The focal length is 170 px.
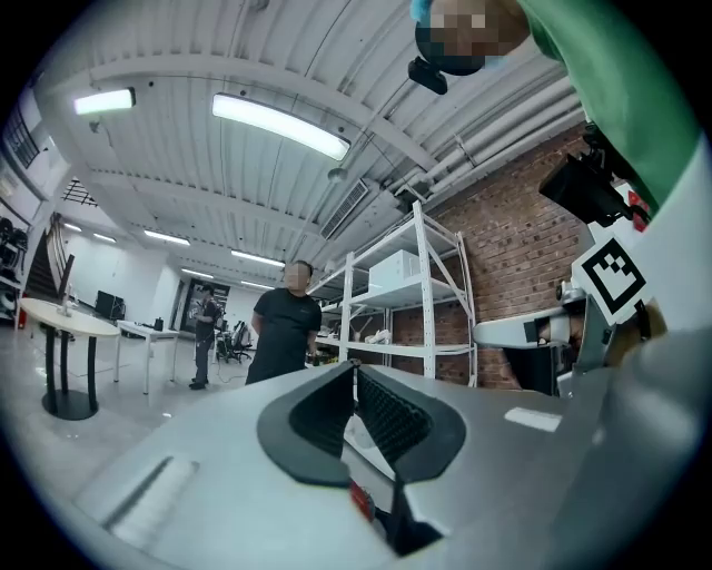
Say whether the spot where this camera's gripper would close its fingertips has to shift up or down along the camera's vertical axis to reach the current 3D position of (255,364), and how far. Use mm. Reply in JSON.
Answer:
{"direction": "down", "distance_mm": 549}

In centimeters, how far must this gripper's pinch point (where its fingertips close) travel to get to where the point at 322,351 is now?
327.8

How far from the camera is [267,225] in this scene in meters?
2.93

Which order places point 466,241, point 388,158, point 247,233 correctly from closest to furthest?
point 466,241 < point 388,158 < point 247,233

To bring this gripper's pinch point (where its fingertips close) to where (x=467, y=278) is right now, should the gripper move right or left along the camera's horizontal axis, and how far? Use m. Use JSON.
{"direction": "right", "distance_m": 0.919}

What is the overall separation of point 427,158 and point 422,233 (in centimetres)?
113.3

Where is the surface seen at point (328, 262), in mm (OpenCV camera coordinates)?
(-414, -313, 2711)

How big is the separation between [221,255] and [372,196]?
4.50 m

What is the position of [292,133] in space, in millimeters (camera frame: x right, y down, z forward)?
(-498, -1192, 1043)

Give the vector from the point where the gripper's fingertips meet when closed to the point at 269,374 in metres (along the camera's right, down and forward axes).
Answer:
(-0.593, 0.596, 0.898)

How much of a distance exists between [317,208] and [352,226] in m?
0.68

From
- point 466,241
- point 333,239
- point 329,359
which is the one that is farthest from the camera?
point 333,239

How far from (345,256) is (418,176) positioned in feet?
8.57

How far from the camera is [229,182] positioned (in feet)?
6.15

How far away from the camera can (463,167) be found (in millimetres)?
1204

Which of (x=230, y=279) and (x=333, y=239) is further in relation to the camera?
(x=230, y=279)

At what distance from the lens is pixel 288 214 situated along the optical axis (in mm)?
2614

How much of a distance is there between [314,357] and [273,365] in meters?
1.53

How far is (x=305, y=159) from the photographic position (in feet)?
5.49

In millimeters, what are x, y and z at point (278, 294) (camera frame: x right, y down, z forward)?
(-603, 106, 1274)

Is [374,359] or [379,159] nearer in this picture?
[379,159]

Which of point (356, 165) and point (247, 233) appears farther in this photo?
point (247, 233)

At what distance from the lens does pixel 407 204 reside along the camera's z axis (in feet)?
6.67

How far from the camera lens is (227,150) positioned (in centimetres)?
141.5

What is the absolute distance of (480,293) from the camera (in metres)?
1.19

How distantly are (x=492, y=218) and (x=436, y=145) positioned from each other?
38.54 inches

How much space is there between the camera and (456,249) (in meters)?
1.37
